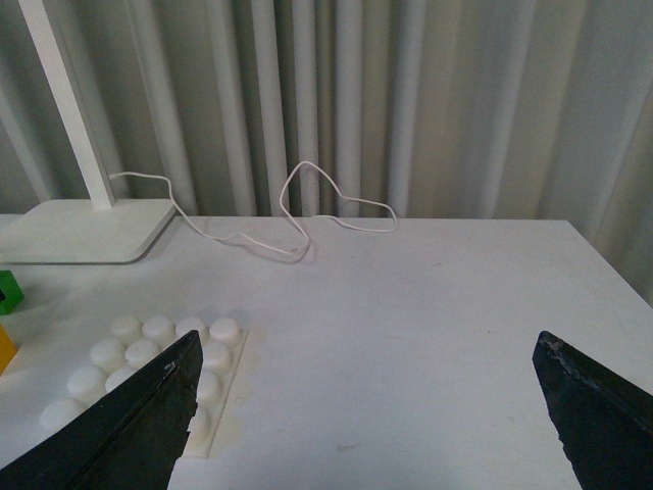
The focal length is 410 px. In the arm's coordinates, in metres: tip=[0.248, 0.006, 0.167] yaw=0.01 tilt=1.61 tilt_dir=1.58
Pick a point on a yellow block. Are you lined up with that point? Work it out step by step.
Yellow block: at (7, 351)
Spot straight below the gripper: below the picture
Gap right in the picture ≈ -0.298 m
Gap up in the picture ≈ 0.197 m
Picture right, in the arm's axes = (cos(yaw), sin(yaw)) = (cos(0.01), sin(0.01)) = (1.000, 0.010)
Picture up, in the arm's axes = (-sin(yaw), cos(yaw)) = (-0.010, 1.000)
Move = gap right × picture right + gap up × picture up = -0.298 × (1.000, 0.010) + 0.197 × (-0.010, 1.000) = (-0.300, 0.194) m
Target = tip + move = (0.248, 0.006) + (-0.300, 0.194) = (-0.052, 0.200) m
Distance to move = √((-0.300)² + 0.194²) = 0.357 m
Lined up (within 0.02 m)? 0.357 ≥ 0.02, so no
